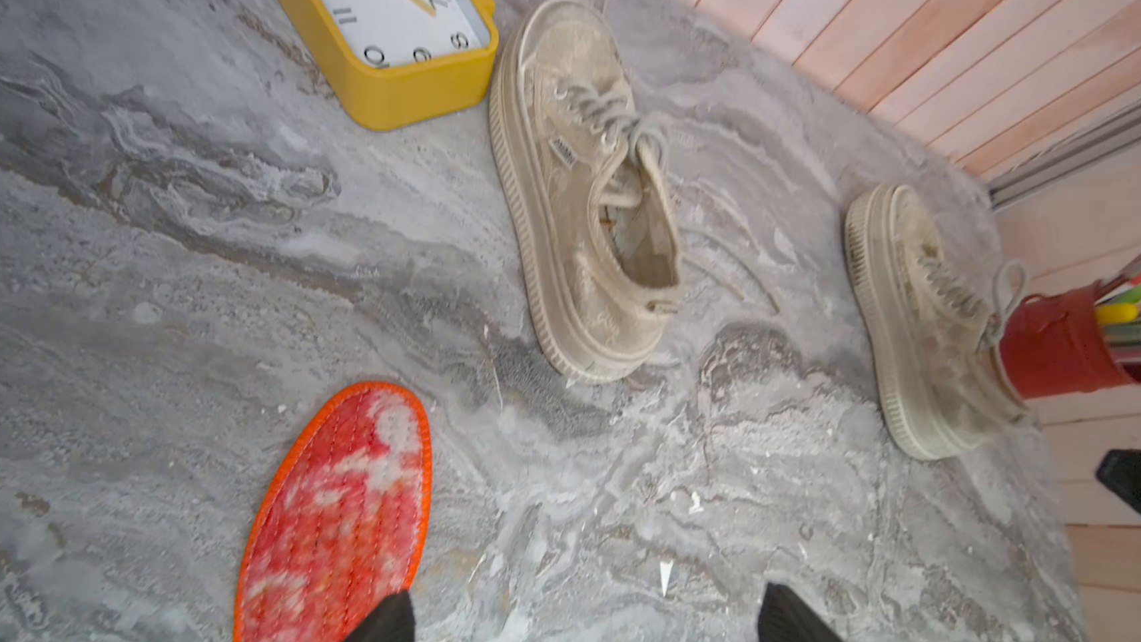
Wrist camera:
1. Is the beige sneaker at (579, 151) too wide to grasp if the fingers open to 4 centimeters? Write 1 for yes and 0 for no.
1
2. Camera stays still; the orange-red insole moves. Right or left to be horizontally centred?
Right
3. right or left: where does the orange-red insole have to go to get to the beige sneaker?
Right
4. can you tell me if the beige sneaker is down or up from the orange-red insole in the picture?
Up
